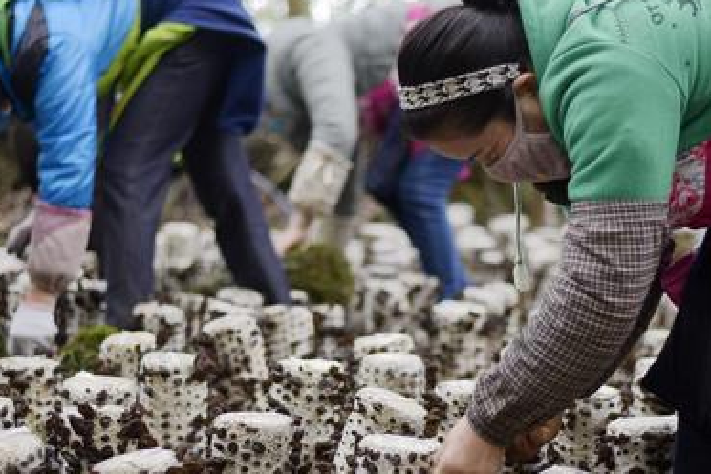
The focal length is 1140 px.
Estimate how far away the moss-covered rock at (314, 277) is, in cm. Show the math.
Opposite edges: (286, 273), (353, 273)
Real size: about 32.5 cm
Size in pixels = 353 - 286 = 67 px
Distance = focal length * real size / size in pixels = 1140 * 32.5 / 67 = 553.0 cm
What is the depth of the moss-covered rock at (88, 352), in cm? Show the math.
Opposite edges: (63, 372), (118, 330)
Real size: about 23.1 cm
Size in pixels = sqrt((118 - 63)^2 + (372 - 330)^2) = 69 px
Distance = focal length * real size / size in pixels = 1140 * 23.1 / 69 = 381.7 cm
